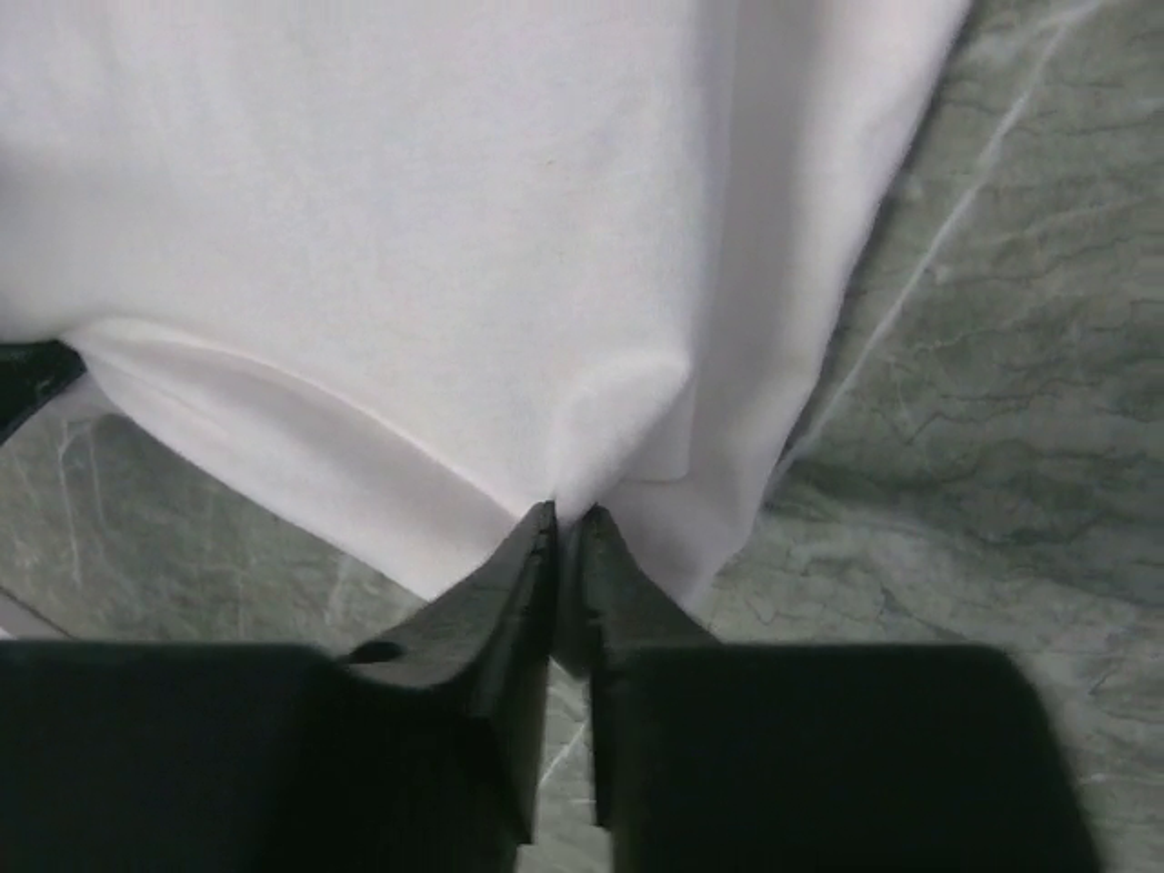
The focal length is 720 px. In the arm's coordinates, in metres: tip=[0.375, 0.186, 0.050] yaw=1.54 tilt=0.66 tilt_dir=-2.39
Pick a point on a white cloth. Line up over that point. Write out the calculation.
White cloth: pixel (430, 268)
Going straight down, the gripper lands at: (571, 521)
Error right in the picture ~ -0.055 m
Error up in the picture ~ 0.042 m
Picture right, in the arm's axes = (cos(yaw), sin(yaw)) = (cos(1.54), sin(1.54)) = (0.031, 1.000)
Picture up, in the arm's axes = (-sin(yaw), cos(yaw)) = (-1.000, 0.031)
Move = error right * picture right + error up * picture up = -0.055 * (0.031, 1.000) + 0.042 * (-1.000, 0.031) = (-0.044, -0.054) m
Goal = tip + move = (0.375, 0.186) + (-0.044, -0.054) = (0.331, 0.132) m
Distance to move = sqrt((-0.044)**2 + (-0.054)**2) = 0.070 m
Already lined up (within 0.02 m)? 0.070 >= 0.02, so no
